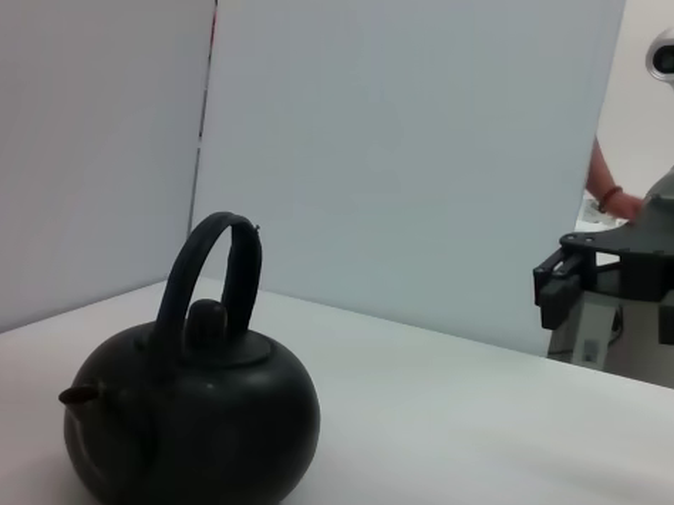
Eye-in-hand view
What distance is there between the spot at column 327, row 400 and the teapot @ column 194, row 408, in inches? A rough figure will do. It may not be in the frame, in which case answer "none".
9 inches
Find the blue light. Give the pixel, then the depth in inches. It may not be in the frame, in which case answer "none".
none
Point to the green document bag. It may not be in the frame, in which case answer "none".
none
